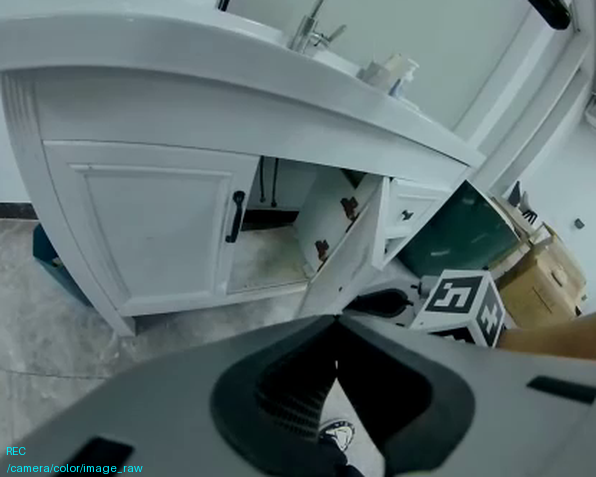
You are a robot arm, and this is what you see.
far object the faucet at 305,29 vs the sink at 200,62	The faucet
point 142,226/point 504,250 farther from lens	Point 504,250
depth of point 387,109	26.1 cm
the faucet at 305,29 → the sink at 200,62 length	52.2 cm
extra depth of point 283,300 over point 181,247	48.7 cm
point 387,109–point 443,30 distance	105.5 cm
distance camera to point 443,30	62.2 cm
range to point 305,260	77.5 cm
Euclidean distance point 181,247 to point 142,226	8.6 cm
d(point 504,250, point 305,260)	94.0 cm
